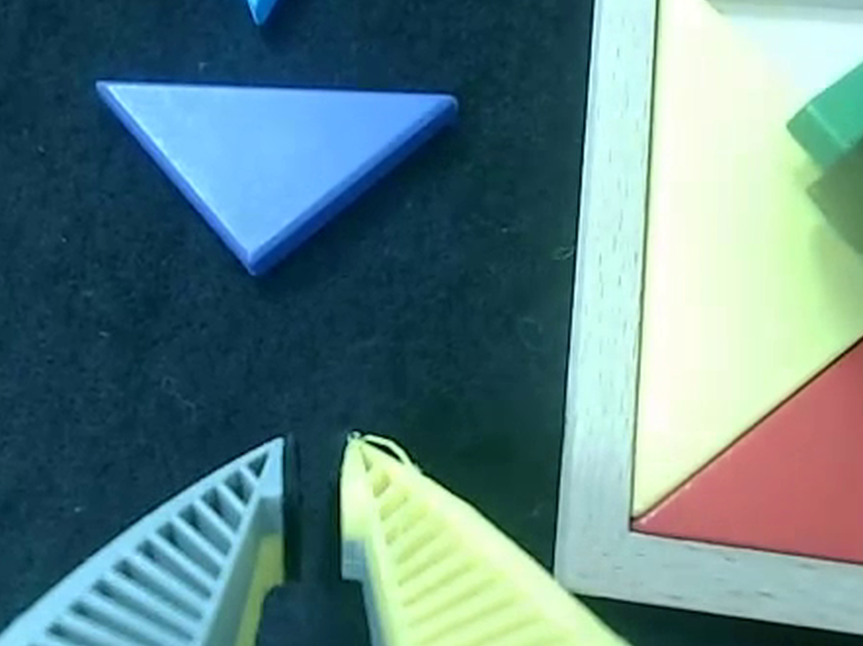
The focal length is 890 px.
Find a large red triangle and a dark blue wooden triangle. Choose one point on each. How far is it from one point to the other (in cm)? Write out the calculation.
Large red triangle: at (848, 475), depth ≈ 13.8 cm
Dark blue wooden triangle: at (272, 161), depth ≈ 15.4 cm
Offset across the image ≈ 10.4 cm
Depth offset = 15.4 - 13.8 = 1.6 cm
Distance = √(offset across the image² + depth offset²) = √(10.4² + 1.6²) = 10.5 cm
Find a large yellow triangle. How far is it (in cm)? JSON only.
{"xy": [746, 317], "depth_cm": 14.5}
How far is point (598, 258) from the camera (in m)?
0.151
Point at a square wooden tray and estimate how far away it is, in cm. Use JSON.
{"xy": [594, 358], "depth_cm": 14.6}
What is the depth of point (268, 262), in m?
0.153
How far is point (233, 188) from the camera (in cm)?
15.3
